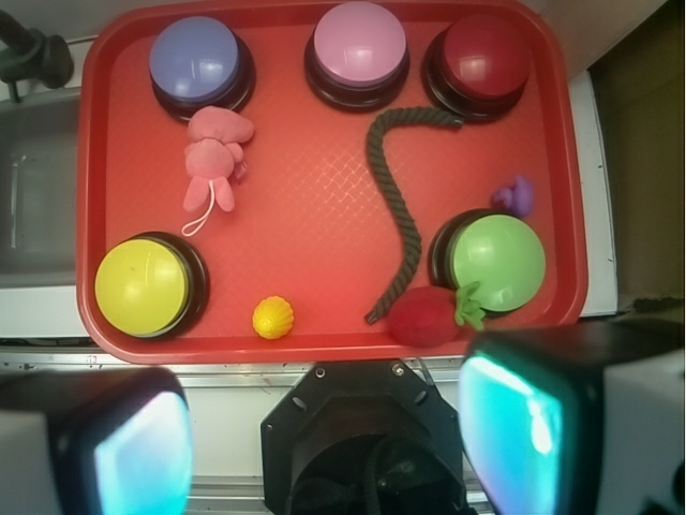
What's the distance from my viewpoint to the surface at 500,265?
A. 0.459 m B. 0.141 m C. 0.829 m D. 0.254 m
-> D
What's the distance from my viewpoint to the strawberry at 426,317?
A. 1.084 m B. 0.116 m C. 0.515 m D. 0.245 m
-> D
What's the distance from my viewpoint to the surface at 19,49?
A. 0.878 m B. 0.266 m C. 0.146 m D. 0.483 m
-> B
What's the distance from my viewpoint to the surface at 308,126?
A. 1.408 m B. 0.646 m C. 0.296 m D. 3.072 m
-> C
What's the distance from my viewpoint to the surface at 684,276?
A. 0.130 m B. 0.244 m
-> B
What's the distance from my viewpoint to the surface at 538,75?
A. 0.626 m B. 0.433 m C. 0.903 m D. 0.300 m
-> D
